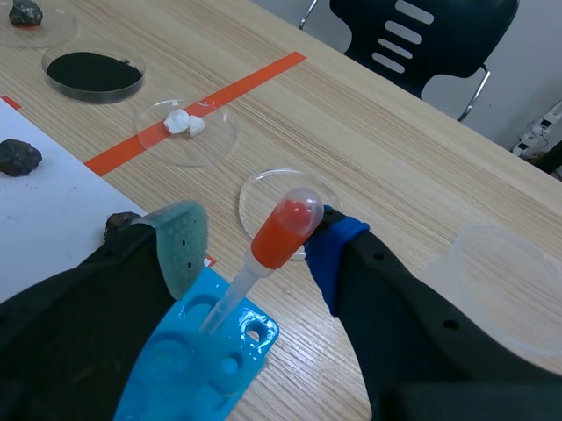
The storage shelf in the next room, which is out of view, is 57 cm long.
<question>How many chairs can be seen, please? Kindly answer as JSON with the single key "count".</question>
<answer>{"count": 1}</answer>
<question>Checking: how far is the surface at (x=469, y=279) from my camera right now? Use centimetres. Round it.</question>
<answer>Around 30 cm.</answer>
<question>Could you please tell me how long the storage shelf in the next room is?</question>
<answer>The storage shelf in the next room is 57 cm long.</answer>
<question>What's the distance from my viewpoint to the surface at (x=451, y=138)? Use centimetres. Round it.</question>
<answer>Around 43 cm.</answer>
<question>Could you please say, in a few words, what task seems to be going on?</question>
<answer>Handling a dropper with a gripper</answer>
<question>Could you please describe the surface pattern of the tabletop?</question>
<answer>The tabletop has a light wood-grain pattern.</answer>
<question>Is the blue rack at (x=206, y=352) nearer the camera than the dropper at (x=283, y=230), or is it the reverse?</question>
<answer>The dropper.</answer>
